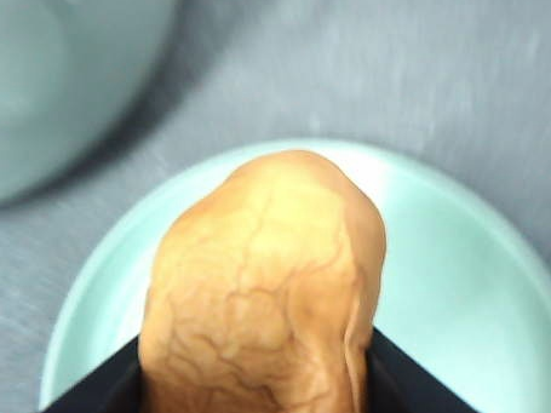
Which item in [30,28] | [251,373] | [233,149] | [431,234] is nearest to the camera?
[251,373]

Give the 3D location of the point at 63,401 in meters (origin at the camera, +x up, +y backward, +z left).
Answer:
(-0.032, -0.089, 0.035)

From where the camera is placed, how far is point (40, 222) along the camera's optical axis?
27.2 centimetres

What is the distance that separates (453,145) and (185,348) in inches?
7.50

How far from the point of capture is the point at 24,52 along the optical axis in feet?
0.641

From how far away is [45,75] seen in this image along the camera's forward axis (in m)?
0.208

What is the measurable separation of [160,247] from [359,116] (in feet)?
0.572

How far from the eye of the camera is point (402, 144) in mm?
259

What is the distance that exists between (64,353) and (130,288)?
0.038 m

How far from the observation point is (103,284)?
23.3 centimetres

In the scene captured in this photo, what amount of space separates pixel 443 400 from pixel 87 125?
200 mm

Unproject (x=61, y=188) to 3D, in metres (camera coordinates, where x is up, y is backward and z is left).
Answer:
(0.009, -0.277, 0.110)

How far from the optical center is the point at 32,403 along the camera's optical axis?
242 millimetres

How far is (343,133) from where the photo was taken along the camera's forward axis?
0.264 meters

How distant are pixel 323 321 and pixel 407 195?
139 millimetres

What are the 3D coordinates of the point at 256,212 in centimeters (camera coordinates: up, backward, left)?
(-0.1, -10.9, 0.4)

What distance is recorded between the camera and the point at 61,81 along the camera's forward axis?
0.710 feet

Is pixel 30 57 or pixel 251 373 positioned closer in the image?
pixel 251 373

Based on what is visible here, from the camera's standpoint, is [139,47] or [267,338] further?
[139,47]

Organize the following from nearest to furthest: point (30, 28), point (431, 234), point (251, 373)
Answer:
1. point (251, 373)
2. point (30, 28)
3. point (431, 234)

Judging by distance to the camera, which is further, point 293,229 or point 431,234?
point 431,234

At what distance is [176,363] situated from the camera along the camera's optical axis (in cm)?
10.1
